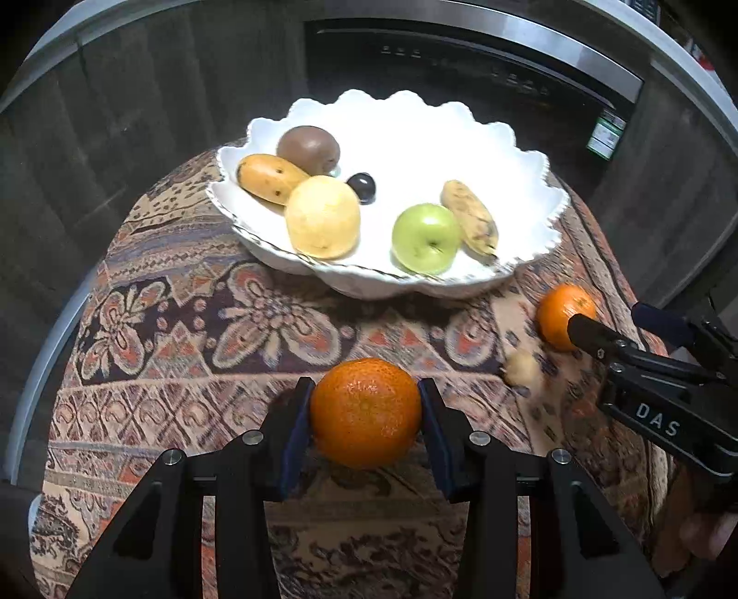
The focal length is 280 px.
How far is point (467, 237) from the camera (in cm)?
19.7
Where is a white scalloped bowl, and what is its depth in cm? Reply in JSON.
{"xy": [413, 146], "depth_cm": 27.0}
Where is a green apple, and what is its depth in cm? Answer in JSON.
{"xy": [426, 233], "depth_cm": 16.8}
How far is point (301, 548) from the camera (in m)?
0.11
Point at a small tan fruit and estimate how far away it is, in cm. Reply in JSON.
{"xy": [321, 213], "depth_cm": 16.7}
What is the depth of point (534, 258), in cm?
14.0
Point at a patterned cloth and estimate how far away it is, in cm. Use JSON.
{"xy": [193, 335], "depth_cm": 17.4}
